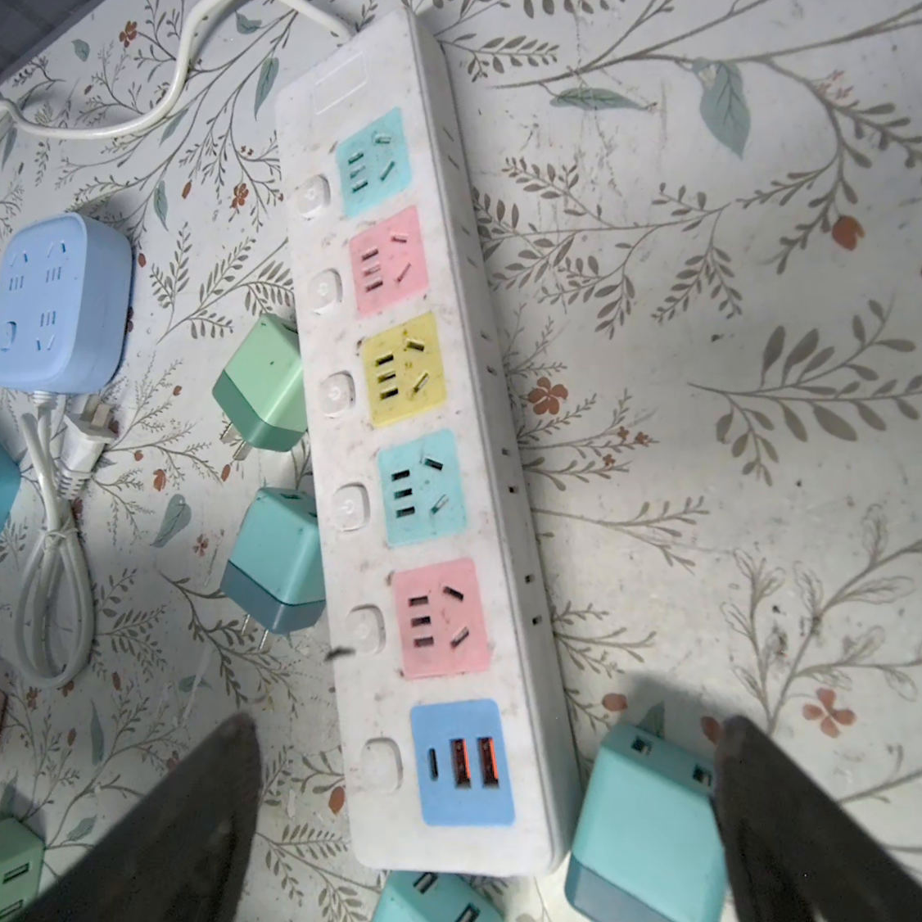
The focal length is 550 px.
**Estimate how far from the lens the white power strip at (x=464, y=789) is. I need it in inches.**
Its depth is about 6.9 inches.

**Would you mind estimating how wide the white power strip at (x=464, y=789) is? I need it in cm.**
About 8.1 centimeters.

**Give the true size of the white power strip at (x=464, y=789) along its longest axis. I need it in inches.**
Maybe 11.7 inches.

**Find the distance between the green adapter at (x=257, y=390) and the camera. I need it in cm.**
24.2 centimeters from the camera.

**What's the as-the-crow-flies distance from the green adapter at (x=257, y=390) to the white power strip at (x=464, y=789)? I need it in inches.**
approx 6.6 inches

